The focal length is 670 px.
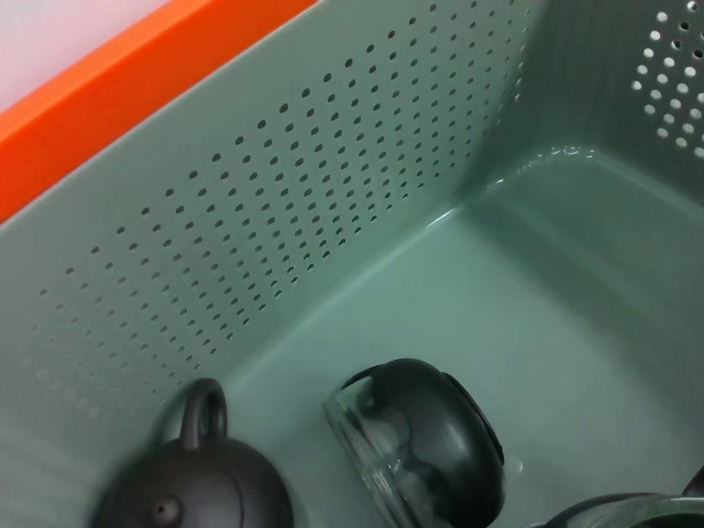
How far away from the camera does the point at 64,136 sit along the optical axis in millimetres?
187

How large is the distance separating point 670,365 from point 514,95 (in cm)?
14.7

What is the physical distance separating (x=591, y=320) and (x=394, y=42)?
0.547 feet

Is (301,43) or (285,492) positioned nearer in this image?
(301,43)

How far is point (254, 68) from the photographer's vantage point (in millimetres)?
216

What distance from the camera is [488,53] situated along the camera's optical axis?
0.973 ft

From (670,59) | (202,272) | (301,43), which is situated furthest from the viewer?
(670,59)

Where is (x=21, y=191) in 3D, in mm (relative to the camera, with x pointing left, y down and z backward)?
(90, -21, -188)

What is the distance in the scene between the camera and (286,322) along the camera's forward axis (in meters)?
0.340

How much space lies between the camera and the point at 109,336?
9.97 inches

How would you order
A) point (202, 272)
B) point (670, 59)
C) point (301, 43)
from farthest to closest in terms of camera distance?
point (670, 59) → point (202, 272) → point (301, 43)

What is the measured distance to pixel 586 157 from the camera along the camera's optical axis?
37.1cm

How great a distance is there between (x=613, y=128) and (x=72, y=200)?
10.82 inches

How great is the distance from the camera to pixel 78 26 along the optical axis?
183mm

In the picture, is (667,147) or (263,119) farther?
(667,147)

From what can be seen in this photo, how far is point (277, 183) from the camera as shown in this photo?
0.263 meters

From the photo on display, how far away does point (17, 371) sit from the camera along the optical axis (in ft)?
0.759

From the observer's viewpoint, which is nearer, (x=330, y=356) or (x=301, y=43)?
(x=301, y=43)

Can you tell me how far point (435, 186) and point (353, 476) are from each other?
5.90 inches

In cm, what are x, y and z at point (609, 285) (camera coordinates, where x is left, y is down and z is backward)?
(-13.1, 0.8, -33.3)

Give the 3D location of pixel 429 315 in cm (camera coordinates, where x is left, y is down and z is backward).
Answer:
(-4.3, 2.4, -34.0)

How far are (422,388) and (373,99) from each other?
0.376 feet

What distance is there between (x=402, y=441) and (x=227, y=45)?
0.147m
